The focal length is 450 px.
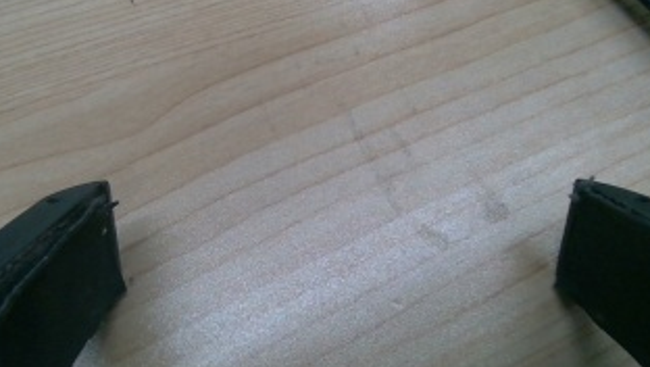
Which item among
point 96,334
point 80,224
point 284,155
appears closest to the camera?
point 80,224

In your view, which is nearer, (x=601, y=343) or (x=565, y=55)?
(x=601, y=343)

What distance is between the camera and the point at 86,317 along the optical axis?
0.072 m

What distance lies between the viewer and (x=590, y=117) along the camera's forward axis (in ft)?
0.392

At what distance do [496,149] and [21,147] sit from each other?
11.8cm

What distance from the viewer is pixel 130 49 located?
121mm

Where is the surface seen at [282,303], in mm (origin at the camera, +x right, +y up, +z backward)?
(-9, -25, -95)

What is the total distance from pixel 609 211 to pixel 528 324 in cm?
3.2

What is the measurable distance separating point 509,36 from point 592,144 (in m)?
0.037

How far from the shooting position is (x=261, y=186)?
106 millimetres

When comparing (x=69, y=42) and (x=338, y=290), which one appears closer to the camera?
(x=338, y=290)

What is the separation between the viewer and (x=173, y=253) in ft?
0.323

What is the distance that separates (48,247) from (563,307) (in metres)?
0.098

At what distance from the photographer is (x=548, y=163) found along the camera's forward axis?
113 mm

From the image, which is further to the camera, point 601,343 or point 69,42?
point 69,42

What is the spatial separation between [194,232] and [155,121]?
32 mm

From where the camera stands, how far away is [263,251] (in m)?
0.100

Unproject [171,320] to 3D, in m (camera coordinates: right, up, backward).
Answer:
(-0.032, -0.028, -0.093)

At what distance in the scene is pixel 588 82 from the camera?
0.407 feet

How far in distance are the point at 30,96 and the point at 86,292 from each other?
0.229 feet

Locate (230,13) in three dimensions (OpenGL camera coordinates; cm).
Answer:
(-2.8, 4.9, -12.8)

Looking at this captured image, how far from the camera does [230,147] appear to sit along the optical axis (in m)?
0.110

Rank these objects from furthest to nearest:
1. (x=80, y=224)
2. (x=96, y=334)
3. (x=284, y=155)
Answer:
(x=284, y=155), (x=96, y=334), (x=80, y=224)
